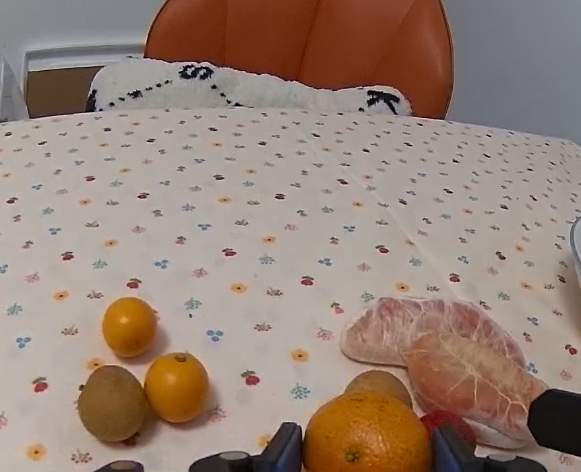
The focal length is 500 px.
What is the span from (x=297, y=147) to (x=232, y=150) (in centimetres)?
5.6

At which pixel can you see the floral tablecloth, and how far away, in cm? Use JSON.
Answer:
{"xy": [239, 216], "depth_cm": 30.8}

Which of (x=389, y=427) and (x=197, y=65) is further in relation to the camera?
(x=197, y=65)

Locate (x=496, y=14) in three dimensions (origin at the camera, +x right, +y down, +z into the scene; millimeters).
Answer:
(613, -729, 1389)

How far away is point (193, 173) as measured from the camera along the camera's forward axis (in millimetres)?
347

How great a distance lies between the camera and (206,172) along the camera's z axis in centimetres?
35.0

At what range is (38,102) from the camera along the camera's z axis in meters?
1.420

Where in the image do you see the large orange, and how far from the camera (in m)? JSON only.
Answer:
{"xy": [367, 452], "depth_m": 0.133}

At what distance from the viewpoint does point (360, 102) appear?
0.710m

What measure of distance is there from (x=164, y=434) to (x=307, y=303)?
10.1 centimetres

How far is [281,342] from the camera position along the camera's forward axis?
0.223 metres

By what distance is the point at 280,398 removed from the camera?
7.75 inches

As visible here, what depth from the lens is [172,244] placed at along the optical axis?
27.5 cm

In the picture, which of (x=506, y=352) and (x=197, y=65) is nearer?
(x=506, y=352)

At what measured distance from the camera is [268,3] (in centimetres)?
76.7

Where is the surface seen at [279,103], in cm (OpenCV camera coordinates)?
(-2.0, -19.4, 71.8)

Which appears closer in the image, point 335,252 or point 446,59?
point 335,252

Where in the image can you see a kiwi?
(378, 386)

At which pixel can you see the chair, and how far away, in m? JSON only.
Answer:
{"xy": [307, 21], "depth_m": 0.786}

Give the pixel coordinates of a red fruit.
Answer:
[445, 425]

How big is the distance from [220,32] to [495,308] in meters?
0.667

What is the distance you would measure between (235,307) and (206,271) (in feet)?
0.101
